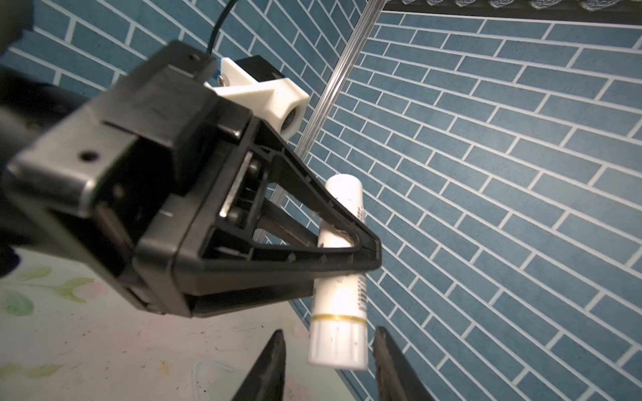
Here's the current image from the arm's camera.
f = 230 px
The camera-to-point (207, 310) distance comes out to 9.6cm.
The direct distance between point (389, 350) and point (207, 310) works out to 7.5cm.
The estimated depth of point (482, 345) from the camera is 42.6cm.
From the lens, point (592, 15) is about 40.7cm away.
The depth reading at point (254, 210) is 8.3cm.
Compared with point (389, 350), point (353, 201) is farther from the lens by 4.6cm.
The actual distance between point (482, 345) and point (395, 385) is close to 49.2cm.
